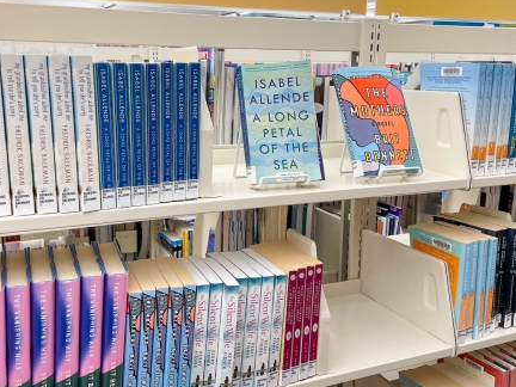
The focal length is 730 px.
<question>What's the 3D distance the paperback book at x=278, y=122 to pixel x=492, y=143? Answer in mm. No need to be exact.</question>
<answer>429 millimeters</answer>
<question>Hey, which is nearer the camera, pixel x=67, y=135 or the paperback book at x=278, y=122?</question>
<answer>pixel x=67, y=135</answer>
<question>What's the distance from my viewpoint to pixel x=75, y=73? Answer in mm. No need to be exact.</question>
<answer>974 millimeters</answer>
